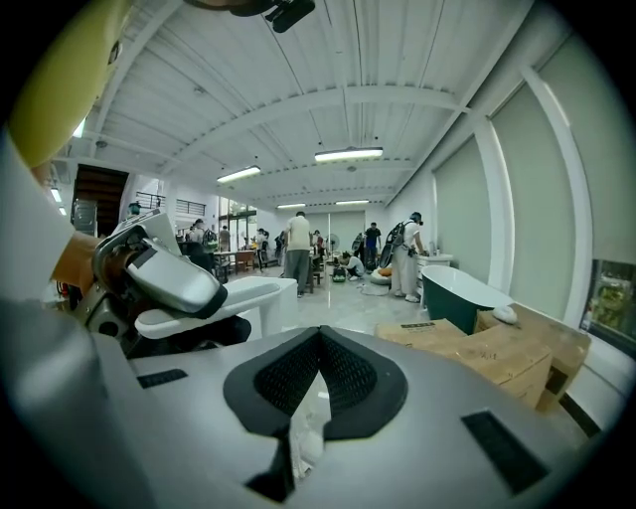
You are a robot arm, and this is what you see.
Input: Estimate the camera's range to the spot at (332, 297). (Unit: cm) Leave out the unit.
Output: 262.0
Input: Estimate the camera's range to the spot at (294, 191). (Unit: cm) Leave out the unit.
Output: 472.7
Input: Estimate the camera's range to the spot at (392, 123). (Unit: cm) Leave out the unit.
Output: 176.7
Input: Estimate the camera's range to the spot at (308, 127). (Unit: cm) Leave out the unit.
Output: 200.1
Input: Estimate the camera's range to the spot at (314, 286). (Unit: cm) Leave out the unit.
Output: 323.6
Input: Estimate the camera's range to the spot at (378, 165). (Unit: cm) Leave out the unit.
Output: 297.3
